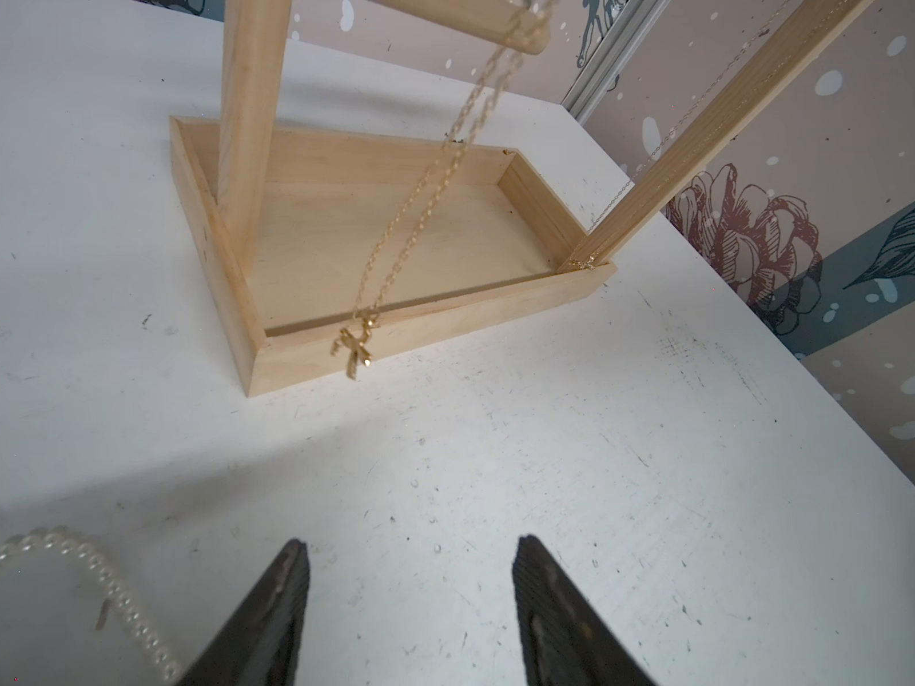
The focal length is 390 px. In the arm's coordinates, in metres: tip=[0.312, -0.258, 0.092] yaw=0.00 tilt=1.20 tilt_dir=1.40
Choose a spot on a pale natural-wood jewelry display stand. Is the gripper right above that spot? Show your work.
Pale natural-wood jewelry display stand: pixel (293, 198)
Going straight down, the gripper lands at: (329, 600)
Error right in the image ≈ -0.056 m
Error up in the image ≈ 0.216 m
Image right, in the arm's axes = (cos(yaw), sin(yaw)) = (cos(0.00), sin(0.00)) = (1.000, 0.000)
Image up, in the arm's axes = (-sin(yaw), cos(yaw)) = (0.000, 1.000)
Move = error right × image right + error up × image up = -0.056 × (1.000, 0.000) + 0.216 × (0.000, 1.000) = (-0.056, 0.216) m
Target = tip + move = (0.312, -0.258) + (-0.056, 0.216) = (0.256, -0.042) m
Distance to move = √((-0.056)² + 0.216²) = 0.223 m
Lined up (within 0.02 m)? 0.223 ≥ 0.02, so no
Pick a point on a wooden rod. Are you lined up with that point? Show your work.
Wooden rod: pixel (719, 130)
Going straight down, the gripper lands at: (329, 600)
Error right in the image ≈ 0.179 m
Error up in the image ≈ 0.222 m
Image right, in the arm's axes = (cos(yaw), sin(yaw)) = (cos(0.00), sin(0.00)) = (1.000, 0.000)
Image up, in the arm's axes = (-sin(yaw), cos(yaw)) = (0.000, 1.000)
Move = error right × image right + error up × image up = 0.179 × (1.000, 0.000) + 0.222 × (0.000, 1.000) = (0.179, 0.222) m
Target = tip + move = (0.312, -0.258) + (0.179, 0.222) = (0.491, -0.036) m
Distance to move = √(0.179² + 0.222²) = 0.285 m
Lined up (within 0.02 m)? 0.285 ≥ 0.02, so no
